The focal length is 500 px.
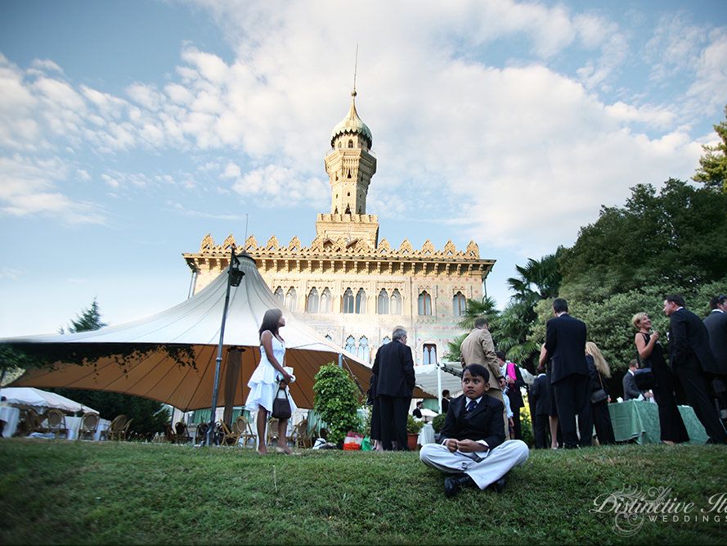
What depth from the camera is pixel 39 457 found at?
4516mm

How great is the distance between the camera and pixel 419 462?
5.27 m

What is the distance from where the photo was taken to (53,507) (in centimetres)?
358

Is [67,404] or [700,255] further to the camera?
[700,255]

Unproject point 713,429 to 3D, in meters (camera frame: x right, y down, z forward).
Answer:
(4.16, 1.86, 5.95)

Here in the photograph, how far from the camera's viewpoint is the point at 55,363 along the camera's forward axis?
10.7 meters

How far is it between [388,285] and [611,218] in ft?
42.5

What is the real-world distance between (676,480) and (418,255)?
26.8 metres

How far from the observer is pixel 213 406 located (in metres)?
8.49

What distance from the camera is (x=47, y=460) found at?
14.7 feet

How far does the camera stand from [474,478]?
438cm

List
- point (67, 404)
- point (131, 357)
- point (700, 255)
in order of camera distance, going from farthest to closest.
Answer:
point (700, 255) → point (67, 404) → point (131, 357)

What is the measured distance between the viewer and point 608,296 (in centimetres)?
2228

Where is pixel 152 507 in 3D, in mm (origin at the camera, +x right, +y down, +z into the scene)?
(-1674, 1857, 3910)

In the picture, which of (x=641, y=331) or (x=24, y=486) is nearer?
(x=24, y=486)

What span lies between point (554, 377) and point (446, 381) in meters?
11.4

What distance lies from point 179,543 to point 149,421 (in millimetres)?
20971

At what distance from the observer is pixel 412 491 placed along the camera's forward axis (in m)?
4.47

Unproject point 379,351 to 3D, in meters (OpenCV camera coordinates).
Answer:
(0.24, 1.23, 7.75)

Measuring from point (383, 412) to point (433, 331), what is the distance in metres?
22.8

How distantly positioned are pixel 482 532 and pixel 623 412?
5285mm

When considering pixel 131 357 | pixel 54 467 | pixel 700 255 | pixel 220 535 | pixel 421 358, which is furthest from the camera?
pixel 421 358
